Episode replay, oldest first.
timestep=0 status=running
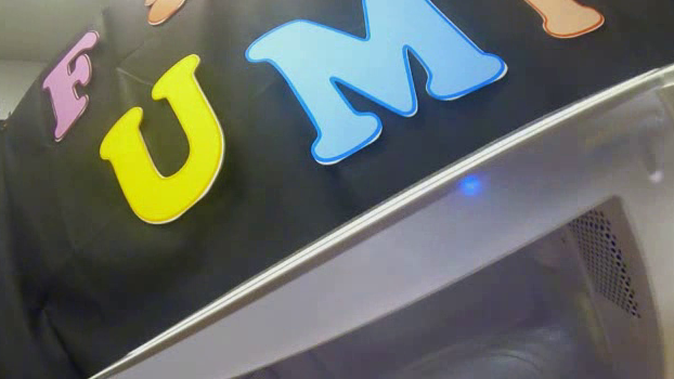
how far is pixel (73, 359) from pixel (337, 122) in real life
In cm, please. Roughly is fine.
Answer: 92cm
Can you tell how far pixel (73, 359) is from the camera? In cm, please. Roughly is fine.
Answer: 64cm
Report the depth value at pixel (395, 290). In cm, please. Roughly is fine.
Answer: 10cm
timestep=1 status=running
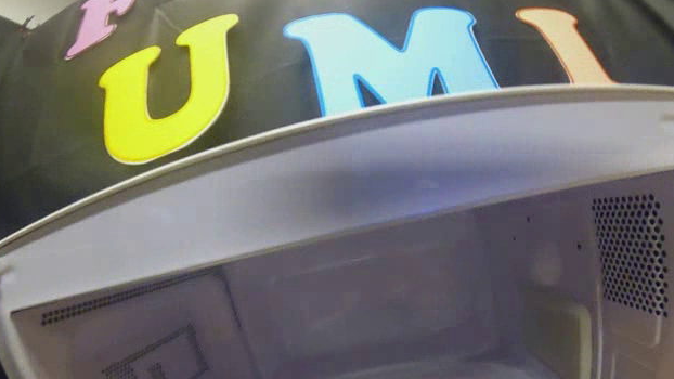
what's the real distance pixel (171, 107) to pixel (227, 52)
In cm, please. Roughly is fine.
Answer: 15cm
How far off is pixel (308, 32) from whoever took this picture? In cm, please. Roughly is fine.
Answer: 59cm
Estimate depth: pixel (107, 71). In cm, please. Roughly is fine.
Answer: 63cm
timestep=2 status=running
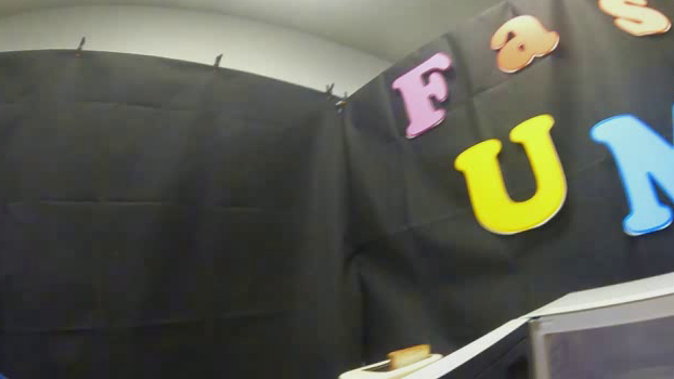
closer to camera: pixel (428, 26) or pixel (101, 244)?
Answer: pixel (101, 244)
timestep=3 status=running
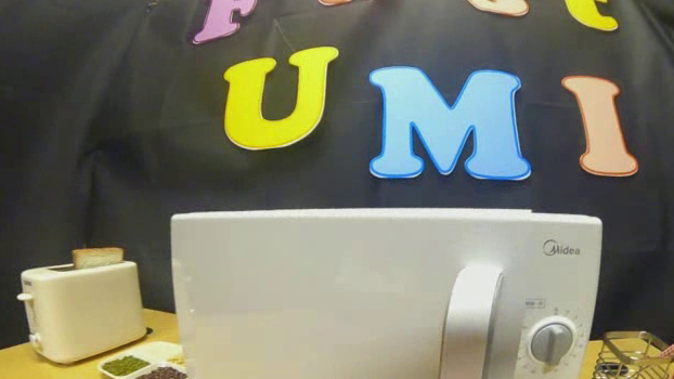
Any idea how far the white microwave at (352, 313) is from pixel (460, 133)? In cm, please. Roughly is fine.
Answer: 63cm
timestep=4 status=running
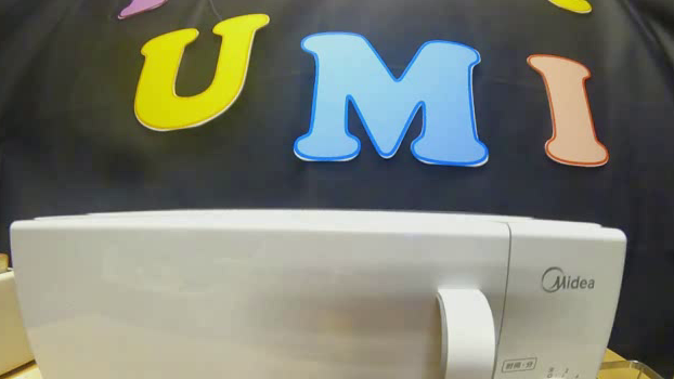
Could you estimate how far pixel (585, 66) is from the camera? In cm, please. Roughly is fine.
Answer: 63cm
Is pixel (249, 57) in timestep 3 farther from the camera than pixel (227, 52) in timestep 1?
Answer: yes
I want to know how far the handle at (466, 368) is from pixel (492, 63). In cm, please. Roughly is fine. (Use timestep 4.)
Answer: 71cm
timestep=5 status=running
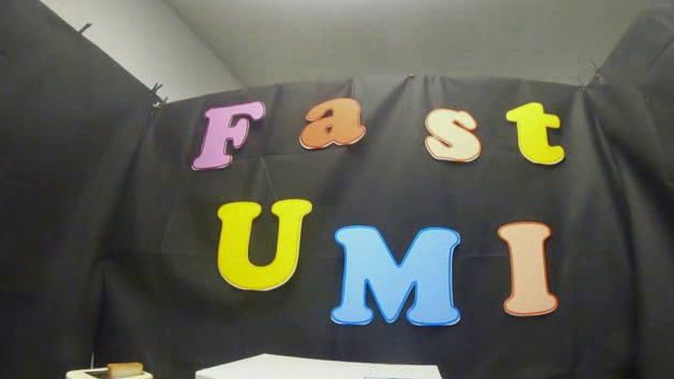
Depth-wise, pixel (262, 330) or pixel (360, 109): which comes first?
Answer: pixel (262, 330)
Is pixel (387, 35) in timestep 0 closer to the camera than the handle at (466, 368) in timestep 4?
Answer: no
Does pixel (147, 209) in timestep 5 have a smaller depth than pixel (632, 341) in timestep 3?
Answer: no
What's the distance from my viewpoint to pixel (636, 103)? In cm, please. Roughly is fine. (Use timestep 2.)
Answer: 61cm
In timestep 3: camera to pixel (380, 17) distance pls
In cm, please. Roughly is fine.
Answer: 86cm
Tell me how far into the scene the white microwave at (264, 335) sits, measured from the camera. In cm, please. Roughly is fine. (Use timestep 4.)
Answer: 14cm
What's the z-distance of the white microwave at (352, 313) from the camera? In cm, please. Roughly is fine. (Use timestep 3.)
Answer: 20cm
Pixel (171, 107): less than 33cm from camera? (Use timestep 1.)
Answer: no
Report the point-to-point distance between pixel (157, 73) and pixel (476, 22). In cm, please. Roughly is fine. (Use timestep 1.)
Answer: 60cm
